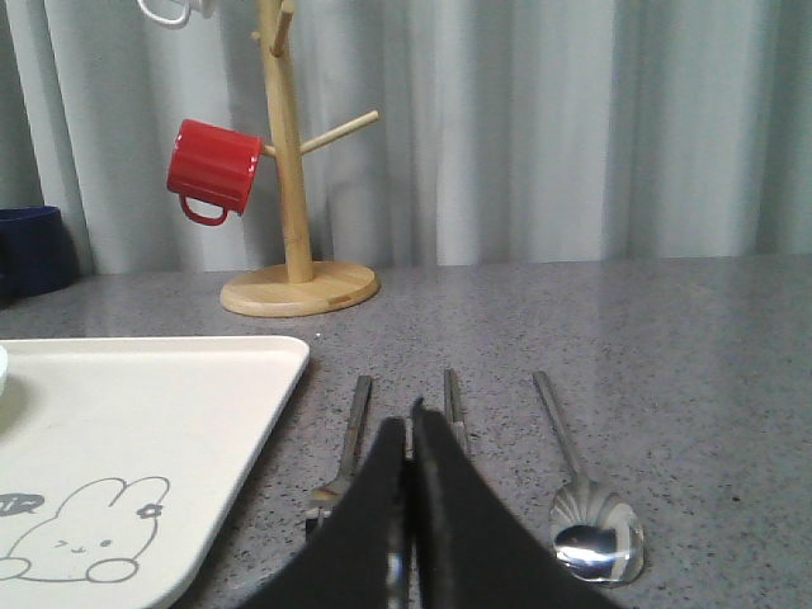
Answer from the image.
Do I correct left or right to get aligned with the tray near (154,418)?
left

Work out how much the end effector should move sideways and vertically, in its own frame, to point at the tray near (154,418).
15 cm to the left and 13 cm down

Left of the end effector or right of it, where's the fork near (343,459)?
left

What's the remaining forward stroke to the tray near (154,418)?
about 23 cm

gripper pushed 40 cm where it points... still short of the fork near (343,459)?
no

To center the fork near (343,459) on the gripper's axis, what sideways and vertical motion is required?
3 cm to the left and 12 cm down

